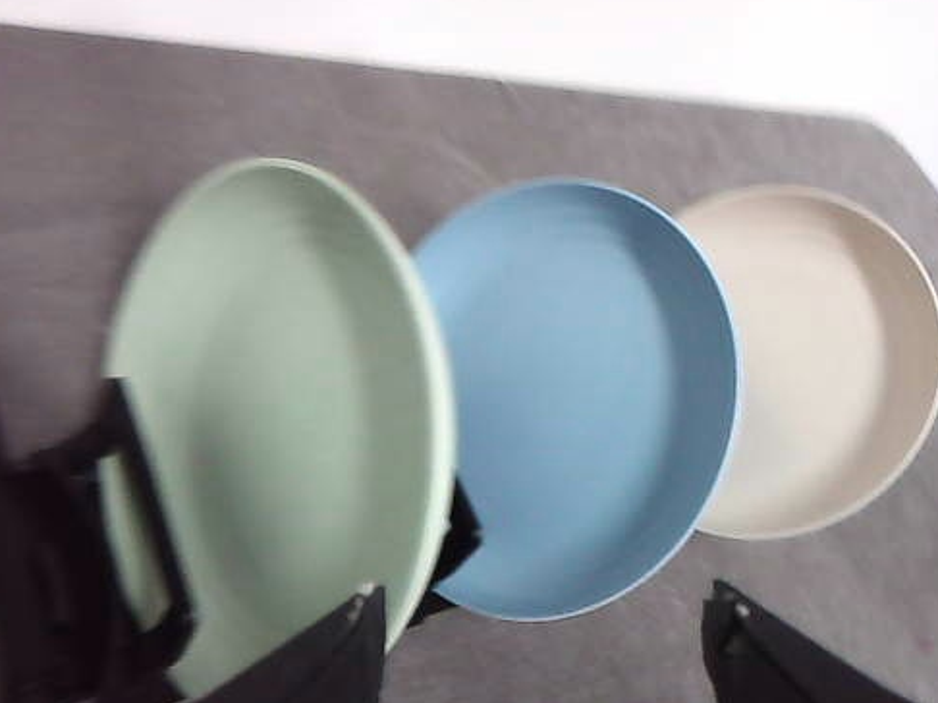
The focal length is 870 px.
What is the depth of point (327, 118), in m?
0.596
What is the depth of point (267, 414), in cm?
34.8
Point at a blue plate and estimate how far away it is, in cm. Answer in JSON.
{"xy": [581, 309], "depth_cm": 40.7}
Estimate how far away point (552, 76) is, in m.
0.738
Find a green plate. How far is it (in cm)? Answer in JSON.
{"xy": [276, 352], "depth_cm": 34.5}
